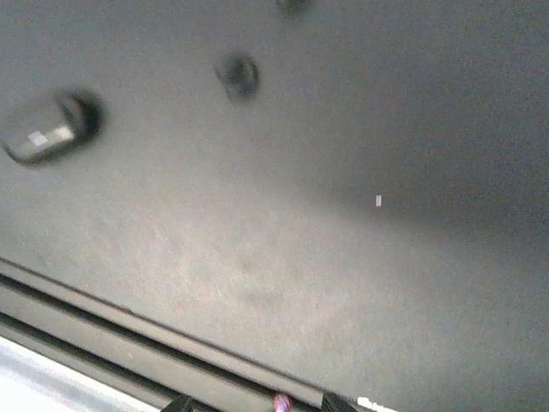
What's the distance to pixel (118, 217) from the camera position? Measure in inches. Digits only. 9.7
Does pixel (539, 111) or pixel (39, 345) sit farther from the camera? pixel (39, 345)
Quick one: depth of pixel (248, 120)? Measure in inches. Digits only. 9.0
Need depth of pixel (199, 26) from the camera. Measure in inches. Digits only. 9.1
What is the distance between the camera and pixel (363, 371)? Measure in inches. Digits only. 9.0
From where this photo was taken, how far away is pixel (455, 164)? Measure in inches. Digits only. 8.4
